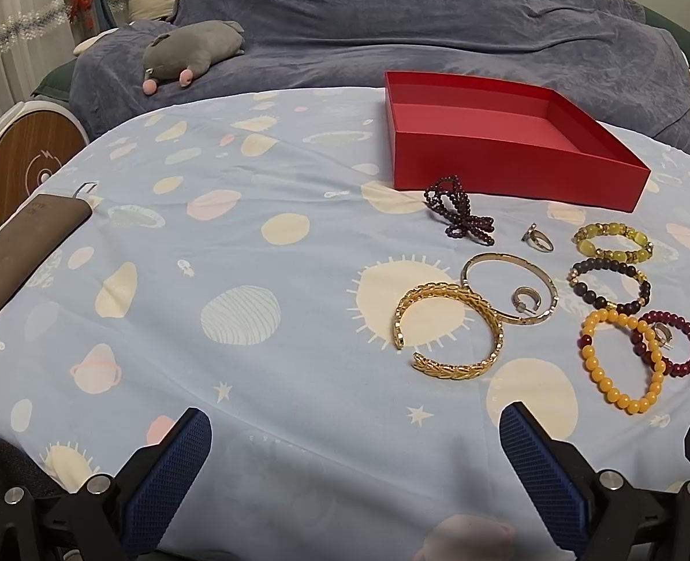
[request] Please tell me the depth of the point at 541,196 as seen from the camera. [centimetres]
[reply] about 26.1 centimetres
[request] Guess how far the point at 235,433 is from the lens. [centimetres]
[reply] about 14.4 centimetres
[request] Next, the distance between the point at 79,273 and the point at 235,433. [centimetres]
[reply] about 20.7 centimetres
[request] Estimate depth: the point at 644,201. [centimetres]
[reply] about 27.3 centimetres
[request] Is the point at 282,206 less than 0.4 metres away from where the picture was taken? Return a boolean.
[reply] true
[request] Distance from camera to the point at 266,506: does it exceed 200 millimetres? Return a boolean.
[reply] false
